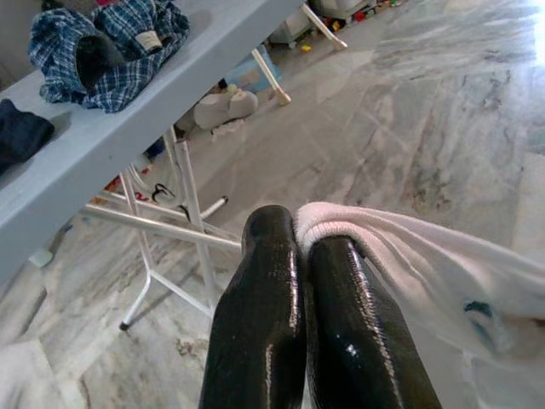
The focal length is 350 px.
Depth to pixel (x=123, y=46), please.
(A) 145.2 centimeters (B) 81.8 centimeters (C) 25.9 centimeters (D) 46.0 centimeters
(D)
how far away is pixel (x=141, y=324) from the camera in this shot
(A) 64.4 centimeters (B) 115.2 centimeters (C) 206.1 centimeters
(B)
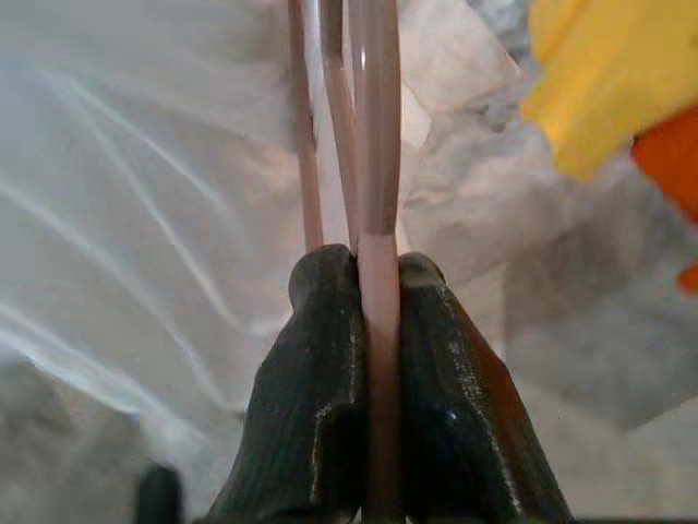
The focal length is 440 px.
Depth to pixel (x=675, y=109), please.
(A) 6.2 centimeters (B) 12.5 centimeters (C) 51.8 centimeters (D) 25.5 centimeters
(C)
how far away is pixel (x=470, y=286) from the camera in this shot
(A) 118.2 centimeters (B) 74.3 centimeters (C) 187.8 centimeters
(B)
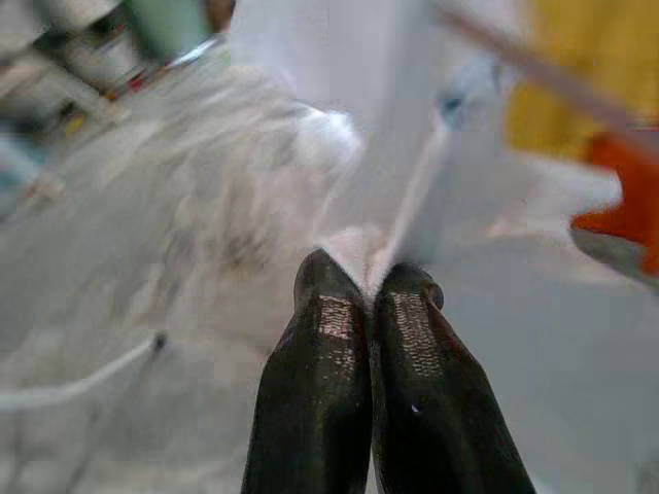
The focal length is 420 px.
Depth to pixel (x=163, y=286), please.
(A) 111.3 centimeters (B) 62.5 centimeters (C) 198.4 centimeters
(A)
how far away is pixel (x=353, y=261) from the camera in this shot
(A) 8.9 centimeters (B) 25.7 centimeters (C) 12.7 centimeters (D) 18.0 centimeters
(A)
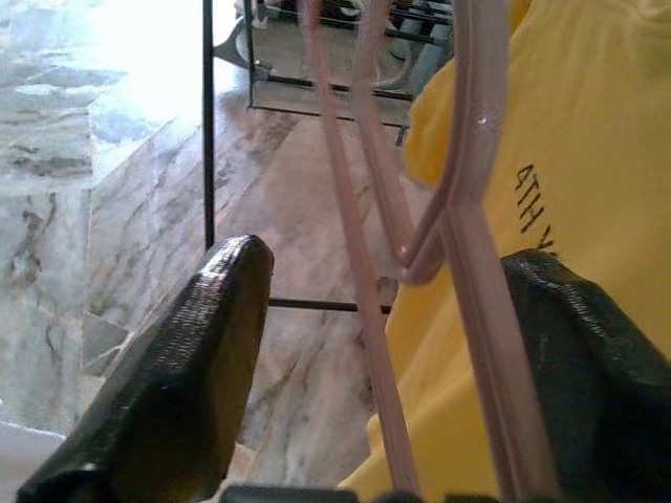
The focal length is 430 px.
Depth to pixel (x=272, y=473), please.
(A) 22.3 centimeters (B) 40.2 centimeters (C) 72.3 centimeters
(C)
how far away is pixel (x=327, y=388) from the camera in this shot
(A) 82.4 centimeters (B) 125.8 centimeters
(A)
